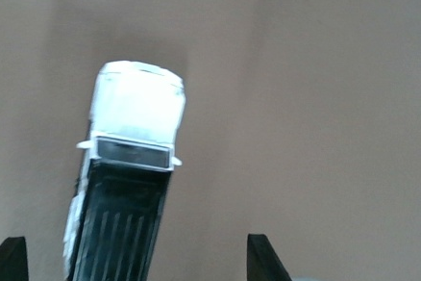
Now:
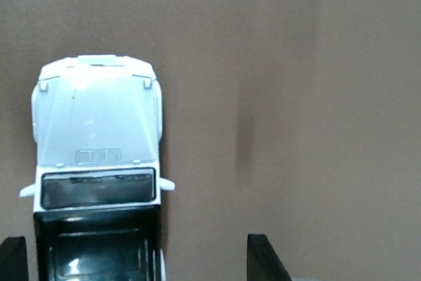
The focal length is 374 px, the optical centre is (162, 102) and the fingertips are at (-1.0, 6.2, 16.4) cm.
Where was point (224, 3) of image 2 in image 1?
[236, 46]
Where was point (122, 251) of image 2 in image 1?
[142, 195]
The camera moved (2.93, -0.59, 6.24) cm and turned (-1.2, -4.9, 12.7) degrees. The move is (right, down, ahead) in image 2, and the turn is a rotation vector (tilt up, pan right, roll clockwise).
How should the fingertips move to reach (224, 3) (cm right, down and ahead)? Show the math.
Same point in image 1: (236, 46)
Lens distortion: small
Without the rotation = (236, 46) rotated by (1.2, 4.9, -12.7) degrees = (255, 18)
Disparity in x = 255 - 224 = 31 px
Pixels from centre = 255 - 162 = 93 px
Depth = (focal length * move right - pixels from centre * move ahead) / disparity = (374 * 2.93 - 93 * 6.24) / 31 = (1095.82 - 580.32) / 31 = 515.5 / 31 = 16.6 cm
Right of the camera = (x - centre x) * depth / focal length = (224 - 162) * 16.6 / 374 = 2.8 cm
Down from the camera = (y - centre y) * depth / focal length = (3 - 102) * 16.6 / 374 = -4.4 cm
From the fingertips = (right, down, depth) - fingertips = (2.8, -4.4, 16.6) - (-1.0, 6.2, 16.4) = (3.8, -10.6, 0.2) cm
If I closed now, would that point be between the fingertips? no
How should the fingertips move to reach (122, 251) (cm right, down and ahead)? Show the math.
Same point in image 1: (142, 195)
Lens distortion: small
Without the rotation = (142, 195) rotated by (1.2, 4.9, -12.7) degrees = (194, 185)
Disparity in x = 194 - 122 = 72 px
Pixels from centre = 194 - 162 = 32 px
Depth = (focal length * move right - pixels from centre * move ahead) / disparity = (374 * 2.93 - 32 * 6.24) / 72 = (1095.82 - 199.68) / 72 = 896.14 / 72 = 12.4 cm
Right of the camera = (x - centre x) * depth / focal length = (122 - 162) * 12.4 / 374 = -1.3 cm
Down from the camera = (y - centre y) * depth / focal length = (251 - 102) * 12.4 / 374 = 4.9 cm
From the fingertips = (right, down, depth) - fingertips = (-1.3, 4.9, 12.4) - (-1.0, 6.2, 16.4) = (-0.3, -1.3, -4.0) cm
If I closed now, would that point be between the fingertips? maybe
